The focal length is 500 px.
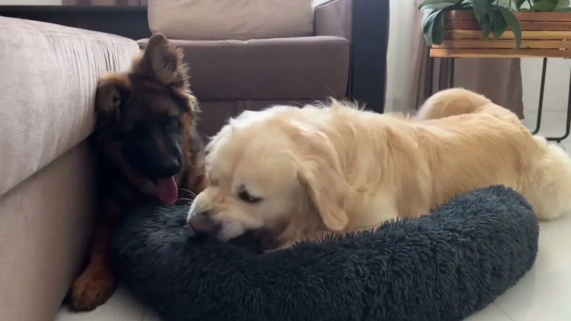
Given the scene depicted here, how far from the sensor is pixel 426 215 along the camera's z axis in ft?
4.35

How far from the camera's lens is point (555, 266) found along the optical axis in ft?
4.69

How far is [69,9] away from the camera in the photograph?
10.2ft

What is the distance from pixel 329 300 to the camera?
1050mm

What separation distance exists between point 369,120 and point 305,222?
388 mm

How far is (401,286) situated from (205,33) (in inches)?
101

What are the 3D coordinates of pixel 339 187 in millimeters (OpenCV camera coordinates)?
(136, 69, 1258)

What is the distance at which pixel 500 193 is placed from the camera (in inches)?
57.1

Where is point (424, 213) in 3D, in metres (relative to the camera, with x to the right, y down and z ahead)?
(0.42, 0.16, 1.48)

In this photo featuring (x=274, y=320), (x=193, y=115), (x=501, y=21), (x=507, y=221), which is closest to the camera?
(x=274, y=320)

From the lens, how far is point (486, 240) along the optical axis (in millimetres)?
1225

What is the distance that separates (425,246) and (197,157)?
2.75ft

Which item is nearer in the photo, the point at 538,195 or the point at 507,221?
the point at 507,221

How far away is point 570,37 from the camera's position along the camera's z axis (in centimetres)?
292

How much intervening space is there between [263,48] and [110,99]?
1223mm

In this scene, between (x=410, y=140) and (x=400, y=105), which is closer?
(x=410, y=140)

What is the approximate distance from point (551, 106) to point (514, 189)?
343 centimetres

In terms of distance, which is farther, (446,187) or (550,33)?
(550,33)

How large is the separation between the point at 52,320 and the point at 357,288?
26.5 inches

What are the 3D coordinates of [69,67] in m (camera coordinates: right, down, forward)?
(-0.48, -0.21, 1.11)

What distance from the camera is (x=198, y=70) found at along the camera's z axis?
2433 mm

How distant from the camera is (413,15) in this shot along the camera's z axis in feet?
13.2

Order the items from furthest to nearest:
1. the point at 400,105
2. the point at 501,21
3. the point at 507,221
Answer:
the point at 400,105 > the point at 501,21 > the point at 507,221
